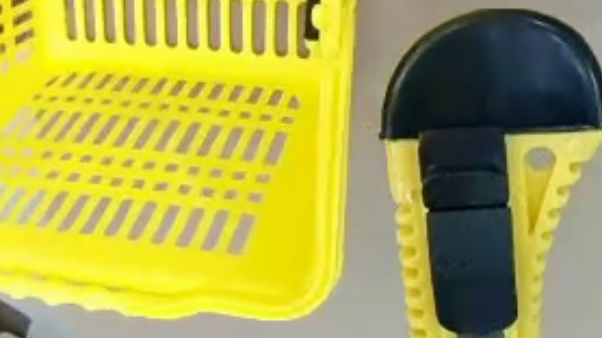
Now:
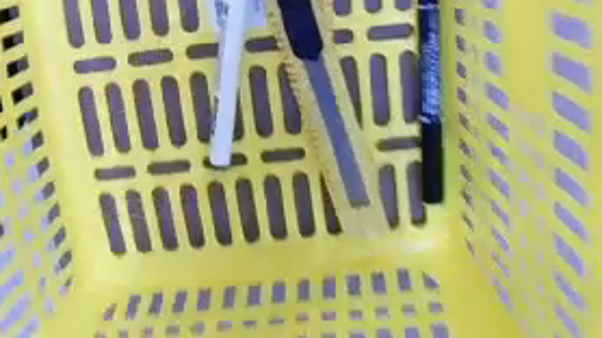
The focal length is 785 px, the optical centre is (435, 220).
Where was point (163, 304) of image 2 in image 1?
[92, 81]
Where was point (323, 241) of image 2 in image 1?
[225, 56]
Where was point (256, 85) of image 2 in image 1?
out of view
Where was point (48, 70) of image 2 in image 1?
out of view
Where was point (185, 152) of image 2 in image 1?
out of view
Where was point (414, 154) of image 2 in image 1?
out of view
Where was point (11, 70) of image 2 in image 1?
out of view
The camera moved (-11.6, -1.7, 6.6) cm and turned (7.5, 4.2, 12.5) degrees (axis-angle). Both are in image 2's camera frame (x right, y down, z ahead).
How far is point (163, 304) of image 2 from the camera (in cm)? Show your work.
Same point in image 1: (92, 81)
Lens distortion: too large to triangulate
Estimated depth: about 36.3 cm
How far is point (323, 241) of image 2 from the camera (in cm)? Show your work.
Same point in image 1: (225, 56)
Lens distortion: too large to triangulate
Estimated depth: about 38.6 cm
